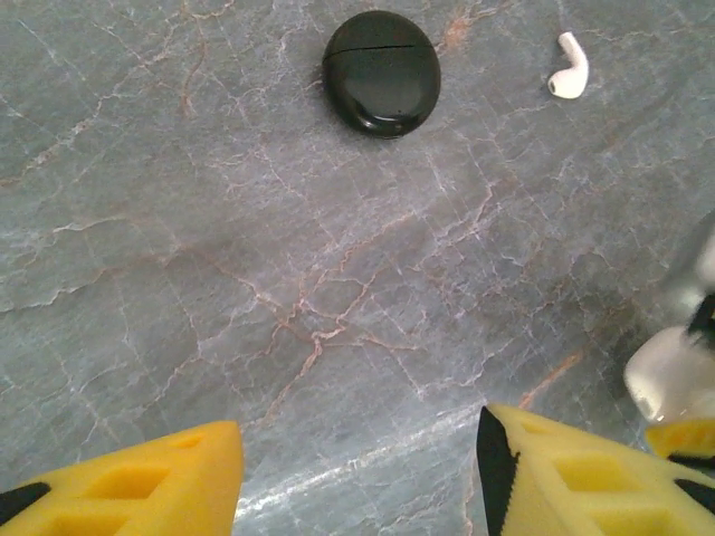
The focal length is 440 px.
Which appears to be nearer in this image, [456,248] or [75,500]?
[75,500]

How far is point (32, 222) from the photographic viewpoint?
0.499 feet

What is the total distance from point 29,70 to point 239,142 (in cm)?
7.4

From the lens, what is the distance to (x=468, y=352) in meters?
0.203

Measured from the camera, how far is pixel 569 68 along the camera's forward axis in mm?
219

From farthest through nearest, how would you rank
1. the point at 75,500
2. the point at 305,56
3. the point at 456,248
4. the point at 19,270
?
the point at 456,248 > the point at 305,56 > the point at 19,270 > the point at 75,500

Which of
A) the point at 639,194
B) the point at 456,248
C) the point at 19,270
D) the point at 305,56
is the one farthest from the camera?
the point at 639,194

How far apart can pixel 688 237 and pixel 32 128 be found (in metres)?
0.316

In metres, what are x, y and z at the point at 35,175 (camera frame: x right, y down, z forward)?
(-0.111, -0.033, 0.152)

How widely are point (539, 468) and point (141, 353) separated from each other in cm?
14.4

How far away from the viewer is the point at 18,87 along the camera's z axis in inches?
5.92

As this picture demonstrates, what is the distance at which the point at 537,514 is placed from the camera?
0.201ft

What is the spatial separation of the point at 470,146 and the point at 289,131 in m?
0.084

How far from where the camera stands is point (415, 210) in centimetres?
19.5

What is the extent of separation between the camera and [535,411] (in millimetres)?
215

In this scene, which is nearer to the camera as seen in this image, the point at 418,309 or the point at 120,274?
the point at 120,274

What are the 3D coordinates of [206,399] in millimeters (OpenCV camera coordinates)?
(-56, 50, 169)

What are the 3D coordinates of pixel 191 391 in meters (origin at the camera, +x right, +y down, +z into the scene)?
(-0.062, 0.047, 0.168)

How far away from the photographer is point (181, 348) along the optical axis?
167mm

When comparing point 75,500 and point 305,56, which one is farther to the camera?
point 305,56

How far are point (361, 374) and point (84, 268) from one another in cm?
11.4

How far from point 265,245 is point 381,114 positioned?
0.069 metres

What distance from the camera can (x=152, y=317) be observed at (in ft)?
0.537
